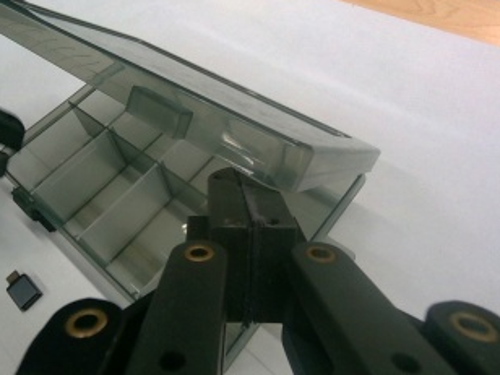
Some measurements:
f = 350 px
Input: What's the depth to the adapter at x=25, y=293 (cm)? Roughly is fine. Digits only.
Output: 21
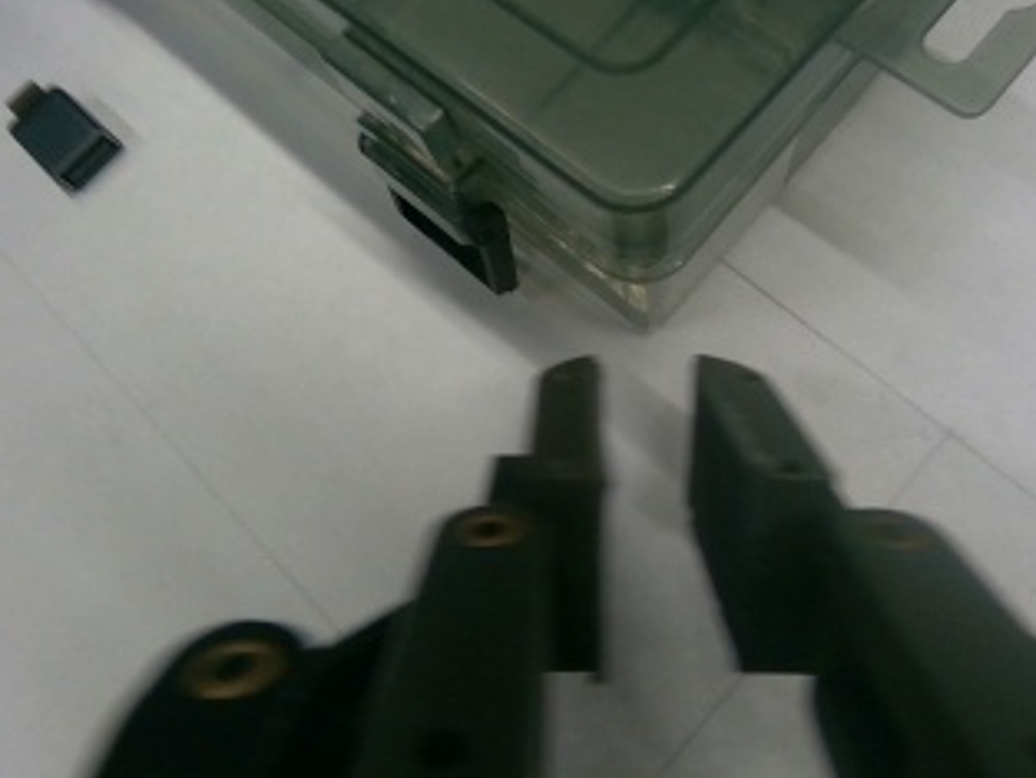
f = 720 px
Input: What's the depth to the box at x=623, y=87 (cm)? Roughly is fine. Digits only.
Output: 9
